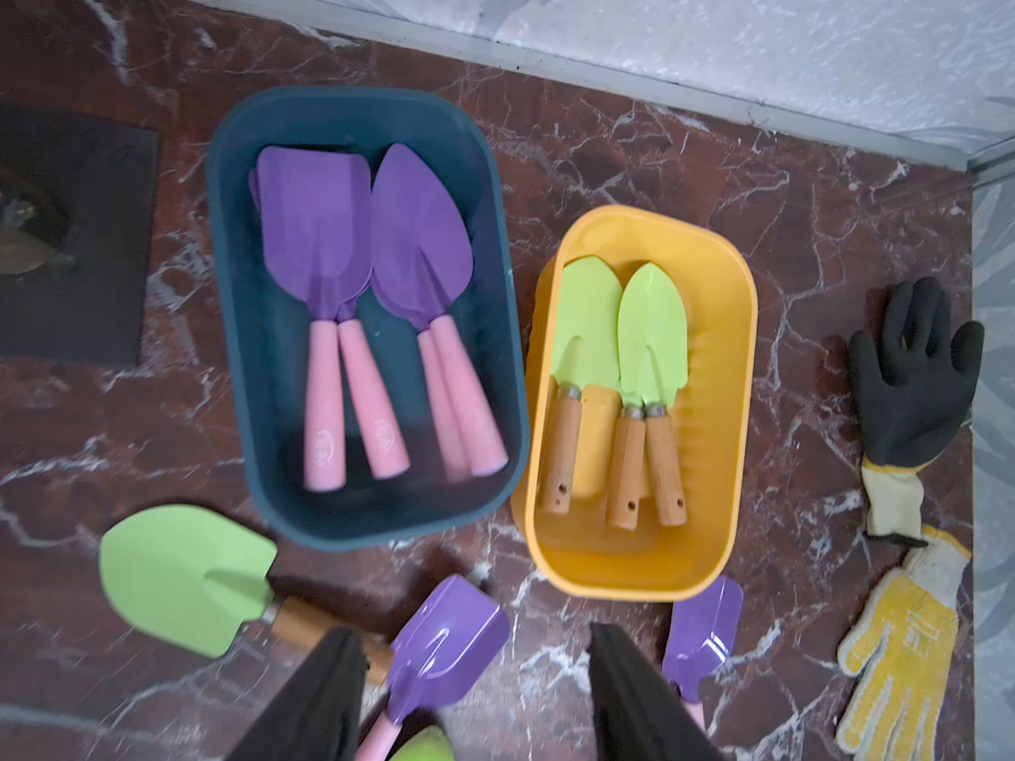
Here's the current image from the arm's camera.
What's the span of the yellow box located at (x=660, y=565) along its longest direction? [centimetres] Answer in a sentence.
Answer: At full length, the yellow box located at (x=660, y=565) measures close to 24.7 cm.
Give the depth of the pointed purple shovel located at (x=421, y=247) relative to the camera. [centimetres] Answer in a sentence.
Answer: The z-distance from the camera to the pointed purple shovel located at (x=421, y=247) is 30.7 cm.
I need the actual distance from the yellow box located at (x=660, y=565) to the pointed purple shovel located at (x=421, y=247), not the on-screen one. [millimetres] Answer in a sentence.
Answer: The distance of the yellow box located at (x=660, y=565) from the pointed purple shovel located at (x=421, y=247) is about 282 mm.
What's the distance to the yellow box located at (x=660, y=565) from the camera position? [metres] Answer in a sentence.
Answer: The distance from the camera to the yellow box located at (x=660, y=565) is 0.339 m.
